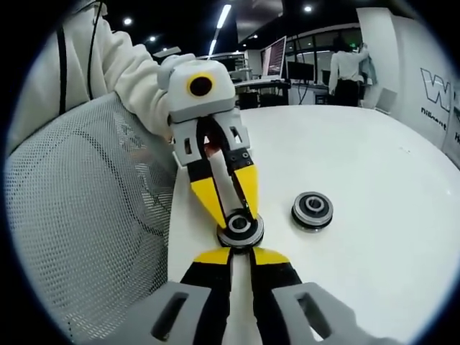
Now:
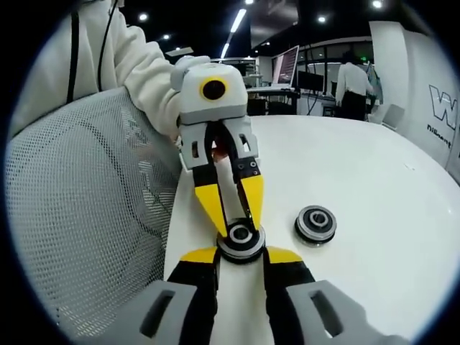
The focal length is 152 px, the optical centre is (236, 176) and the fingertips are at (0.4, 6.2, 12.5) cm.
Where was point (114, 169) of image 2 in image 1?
[112, 174]
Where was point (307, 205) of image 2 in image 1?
[302, 191]
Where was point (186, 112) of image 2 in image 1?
[175, 110]
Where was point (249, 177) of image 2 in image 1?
[243, 168]
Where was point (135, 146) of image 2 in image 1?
[130, 150]
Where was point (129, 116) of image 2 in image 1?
[122, 120]
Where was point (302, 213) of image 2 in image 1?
[298, 200]
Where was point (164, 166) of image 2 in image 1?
[161, 166]
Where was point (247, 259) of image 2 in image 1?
[247, 248]
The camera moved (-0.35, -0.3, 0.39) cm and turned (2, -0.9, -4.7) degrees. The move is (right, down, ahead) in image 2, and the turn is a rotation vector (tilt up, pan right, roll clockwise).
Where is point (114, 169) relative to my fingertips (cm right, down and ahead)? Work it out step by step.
In image 1: (112, 174)
Lens distortion: too large to triangulate
Depth by eye ≈ 14.2 cm
Right of the camera ≈ -14.9 cm
Down from the camera ≈ -0.8 cm
Offset = (right, down, depth) - fingertips = (-14.9, -0.8, 14.2) - (0.4, 6.2, 12.5) = (-15.3, -7.0, 1.7) cm
Between the fingers? no
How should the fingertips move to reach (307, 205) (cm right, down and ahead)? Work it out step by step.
In image 1: (302, 191)
Lens distortion: small
Without the rotation = (302, 191) rotated by (-2, 0.9, 4.7) degrees = (303, 202)
Parallax in x = 303 - 307 = -4 px, too small to triangulate
Depth by eye ≈ 16.8 cm
Right of the camera ≈ 8.6 cm
Down from the camera ≈ 3.4 cm
Offset = (right, down, depth) - fingertips = (8.6, 3.4, 16.8) - (0.4, 6.2, 12.5) = (8.2, -2.8, 4.3) cm
Between the fingers? no
